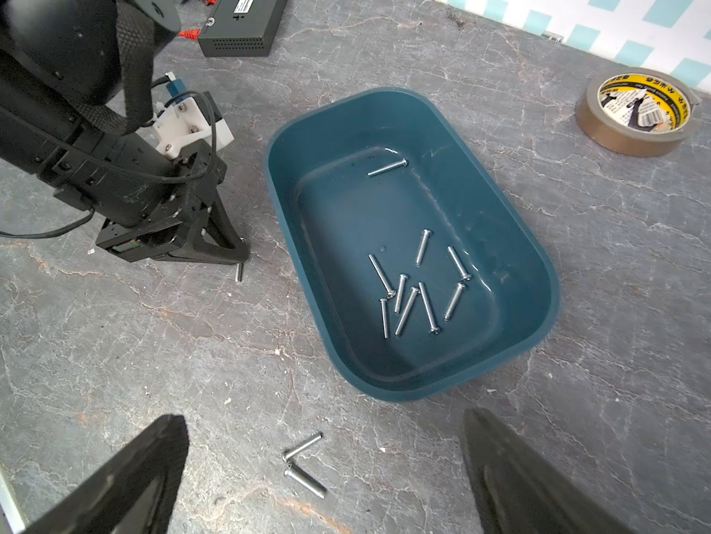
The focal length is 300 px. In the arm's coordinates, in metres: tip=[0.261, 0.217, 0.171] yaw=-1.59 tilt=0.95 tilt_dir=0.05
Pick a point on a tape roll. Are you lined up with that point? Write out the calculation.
Tape roll: at (636, 112)
Going straight down, the gripper lands at: (344, 435)
Offset right in the image ≈ 0.314 m
Offset up in the image ≈ 0.280 m
Image right, in the arm's axes = (cos(yaw), sin(yaw)) = (cos(-1.59), sin(-1.59)) = (-0.019, -1.000)
Image up, in the arm's axes = (-sin(yaw), cos(yaw)) = (1.000, -0.019)
Move = offset right · image right + offset up · image up = 0.314 · (-0.019, -1.000) + 0.280 · (1.000, -0.019) = (0.274, -0.319) m
Goal = tip + move = (0.261, 0.217) + (0.274, -0.319) = (0.535, -0.102) m
Distance to move = √(0.274² + (-0.319)²) = 0.421 m
Lined up (within 0.02 m)? 0.421 ≥ 0.02, so no
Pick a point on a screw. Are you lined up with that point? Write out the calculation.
Screw: at (461, 286)
Going straight down, the gripper lands at: (344, 435)
Offset right in the image ≈ 0.108 m
Offset up in the image ≈ 0.110 m
Image right, in the arm's axes = (cos(yaw), sin(yaw)) = (cos(-1.59), sin(-1.59)) = (-0.019, -1.000)
Image up, in the arm's axes = (-sin(yaw), cos(yaw)) = (1.000, -0.019)
Move = offset right · image right + offset up · image up = 0.108 · (-0.019, -1.000) + 0.110 · (1.000, -0.019) = (0.108, -0.110) m
Goal = tip + move = (0.261, 0.217) + (0.108, -0.110) = (0.369, 0.107) m
Distance to move = √(0.108² + (-0.110)²) = 0.154 m
Lined up (within 0.02 m)? 0.154 ≥ 0.02, so no
